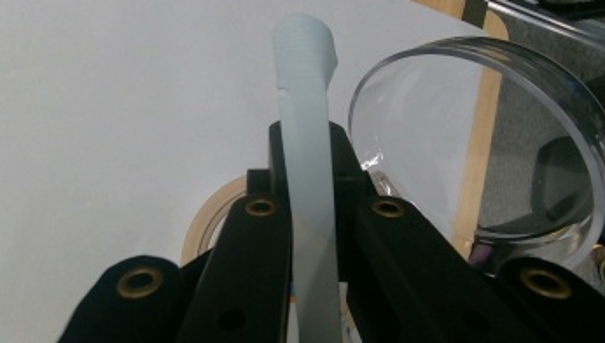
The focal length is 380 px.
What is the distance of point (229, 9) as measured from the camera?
278 millimetres

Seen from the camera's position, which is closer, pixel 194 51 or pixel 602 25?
pixel 194 51

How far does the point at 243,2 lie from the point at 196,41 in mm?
49

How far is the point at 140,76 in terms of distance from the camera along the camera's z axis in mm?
254

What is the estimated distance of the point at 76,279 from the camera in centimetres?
22.1

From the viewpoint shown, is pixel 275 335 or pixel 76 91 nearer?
pixel 275 335

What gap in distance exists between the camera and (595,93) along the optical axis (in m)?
1.149

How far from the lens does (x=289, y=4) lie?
0.289 metres

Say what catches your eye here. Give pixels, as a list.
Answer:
- clear round glass bowl (521, 125)

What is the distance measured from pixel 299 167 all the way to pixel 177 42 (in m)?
0.219

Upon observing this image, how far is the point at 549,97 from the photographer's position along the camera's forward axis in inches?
3.42

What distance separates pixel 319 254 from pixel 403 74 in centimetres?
6.2

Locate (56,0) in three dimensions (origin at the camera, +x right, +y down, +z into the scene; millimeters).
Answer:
(-174, -121, 252)

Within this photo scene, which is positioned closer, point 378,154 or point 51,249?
point 378,154

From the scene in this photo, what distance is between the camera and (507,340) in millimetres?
51

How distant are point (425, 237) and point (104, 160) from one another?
226 millimetres

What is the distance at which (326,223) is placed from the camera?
0.084 metres

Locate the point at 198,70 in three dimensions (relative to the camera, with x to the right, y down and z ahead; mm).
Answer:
(-74, -72, 263)
